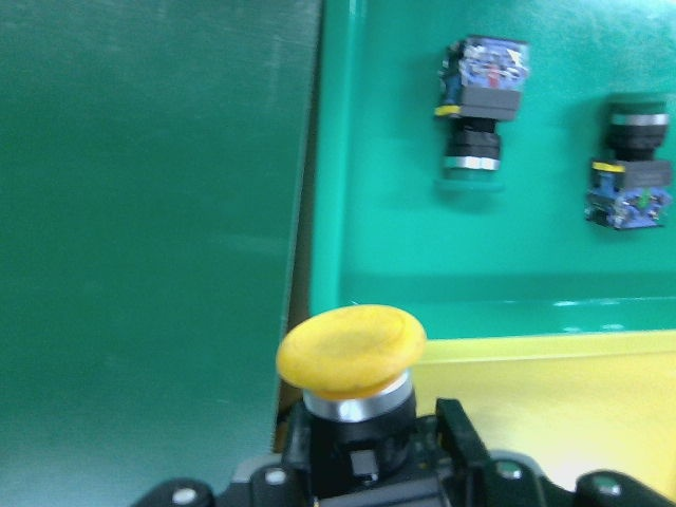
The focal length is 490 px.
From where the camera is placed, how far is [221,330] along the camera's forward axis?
20.4 centimetres

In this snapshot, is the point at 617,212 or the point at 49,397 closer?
the point at 49,397

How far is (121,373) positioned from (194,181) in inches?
3.33

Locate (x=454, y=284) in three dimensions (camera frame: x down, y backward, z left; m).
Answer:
(0.021, -0.297, -0.067)

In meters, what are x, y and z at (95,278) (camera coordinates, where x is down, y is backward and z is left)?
(0.011, -0.189, 0.096)

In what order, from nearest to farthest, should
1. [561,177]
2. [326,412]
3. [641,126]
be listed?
[326,412], [641,126], [561,177]

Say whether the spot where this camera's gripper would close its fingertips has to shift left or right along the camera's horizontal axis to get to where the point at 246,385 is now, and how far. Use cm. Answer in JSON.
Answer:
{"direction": "left", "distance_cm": 5.3}

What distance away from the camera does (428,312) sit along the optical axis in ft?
0.957

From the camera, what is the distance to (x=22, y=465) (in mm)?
200

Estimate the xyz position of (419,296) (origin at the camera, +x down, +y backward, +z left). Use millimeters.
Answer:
(28, -294, -45)

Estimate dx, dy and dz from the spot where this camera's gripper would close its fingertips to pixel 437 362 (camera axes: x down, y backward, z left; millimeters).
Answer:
(3, -115, -42)

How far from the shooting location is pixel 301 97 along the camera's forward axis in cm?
18.8

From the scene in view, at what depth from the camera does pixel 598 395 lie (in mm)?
335

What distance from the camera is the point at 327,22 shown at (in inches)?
8.83

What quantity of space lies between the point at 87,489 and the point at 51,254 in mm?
104

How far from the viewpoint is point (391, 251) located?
0.284m

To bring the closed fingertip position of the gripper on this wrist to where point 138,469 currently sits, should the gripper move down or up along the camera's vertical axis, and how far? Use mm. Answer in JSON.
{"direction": "down", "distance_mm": 35}

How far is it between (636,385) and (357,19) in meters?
0.303

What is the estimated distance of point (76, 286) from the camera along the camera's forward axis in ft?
0.617

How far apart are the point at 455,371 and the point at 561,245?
4.05 inches

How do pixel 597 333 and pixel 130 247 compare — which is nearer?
pixel 130 247

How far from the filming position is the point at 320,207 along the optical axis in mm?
243

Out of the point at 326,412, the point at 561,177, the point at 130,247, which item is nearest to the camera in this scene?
the point at 326,412

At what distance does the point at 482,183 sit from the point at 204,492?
8.04 inches

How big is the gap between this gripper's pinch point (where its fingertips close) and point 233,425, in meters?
0.082

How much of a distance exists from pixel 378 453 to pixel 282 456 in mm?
28

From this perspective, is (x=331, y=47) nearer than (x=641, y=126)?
Yes
